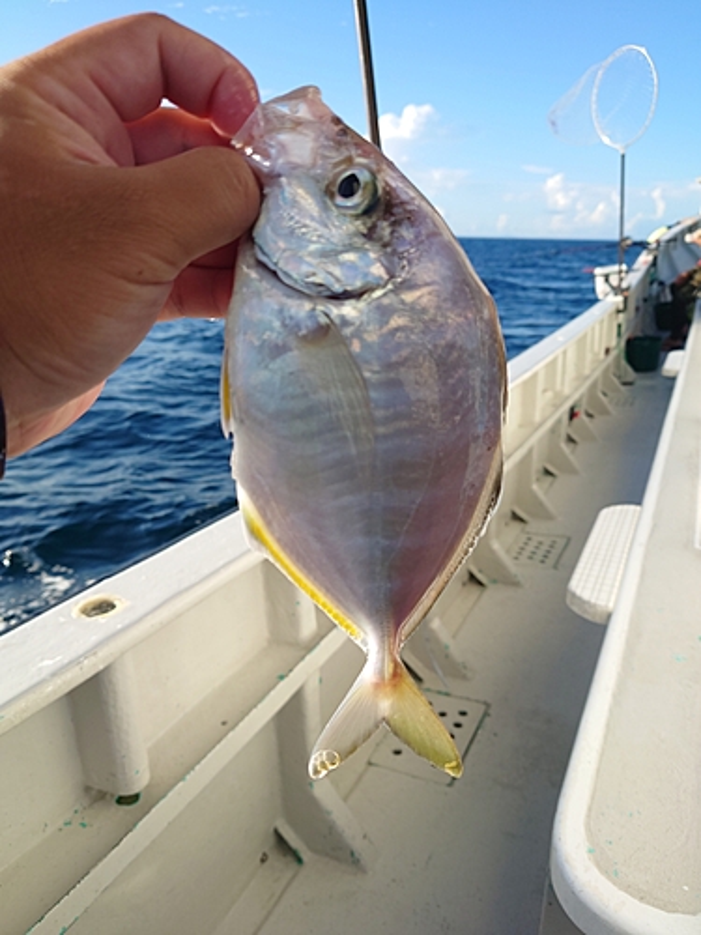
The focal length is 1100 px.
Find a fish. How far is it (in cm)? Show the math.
Position in the image: (357, 401)
Opposite edges: (313, 86), (419, 754)
Size in pixels = √((419 - 313)² + (754 - 86)²) = 676 px
True size ≈ 17.5 cm
Distance from the camera = focal length × true size / size in pixels = 1100 × 17.5 / 676 = 28.5 cm
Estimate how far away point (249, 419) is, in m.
0.282
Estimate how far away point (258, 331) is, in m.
0.279
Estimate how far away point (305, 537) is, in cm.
29.3
